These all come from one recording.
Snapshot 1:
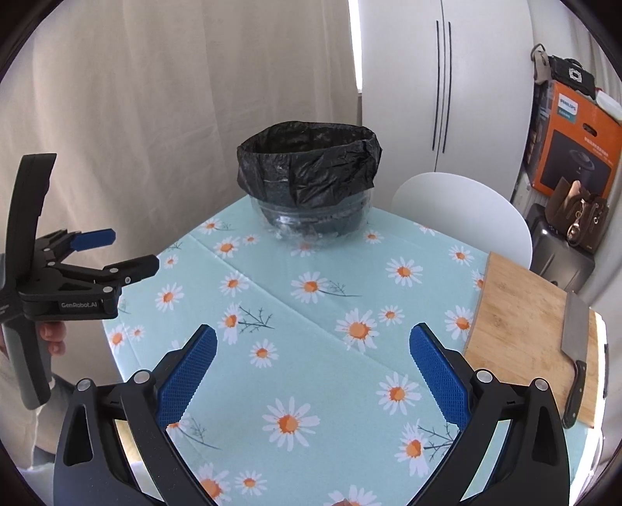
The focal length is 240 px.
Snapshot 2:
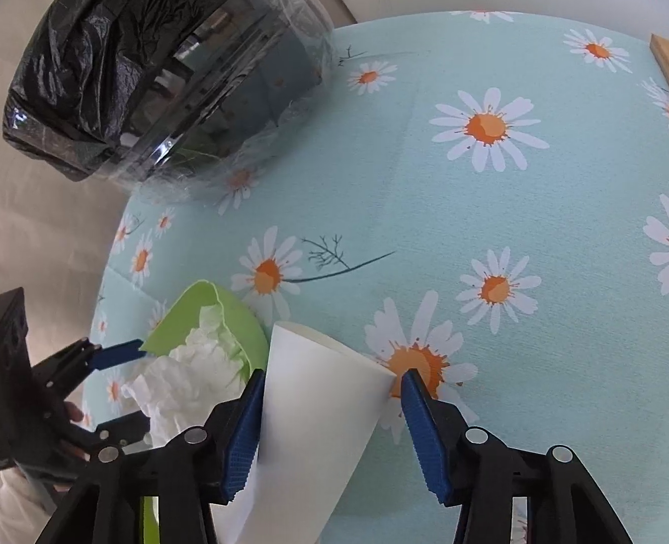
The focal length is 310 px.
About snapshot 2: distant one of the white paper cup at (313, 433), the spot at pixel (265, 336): the spot at pixel (265, 336)
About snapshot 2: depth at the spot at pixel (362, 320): 0.150 meters
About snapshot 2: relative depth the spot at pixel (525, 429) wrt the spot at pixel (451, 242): -0.040 meters
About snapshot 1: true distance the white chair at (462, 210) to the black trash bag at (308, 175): 0.414 meters
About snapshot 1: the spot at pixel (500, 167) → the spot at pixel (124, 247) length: 1.679 meters
